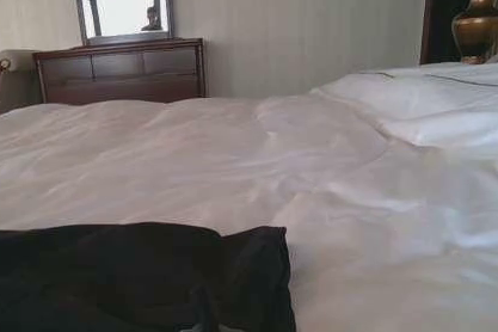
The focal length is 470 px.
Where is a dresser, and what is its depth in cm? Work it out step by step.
Position in the image: (161, 71)
Edges: (39, 82), (204, 67)
Apparent size = √((204 - 39)² + (82 - 67)²) = 166 px
Physical size ≈ 113.9 cm
Distance = focal length × physical size / apparent size = 470 × 113.9 / 166 = 322.5 cm
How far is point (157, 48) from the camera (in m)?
3.084
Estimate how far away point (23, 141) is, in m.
1.010
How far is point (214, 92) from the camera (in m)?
3.613
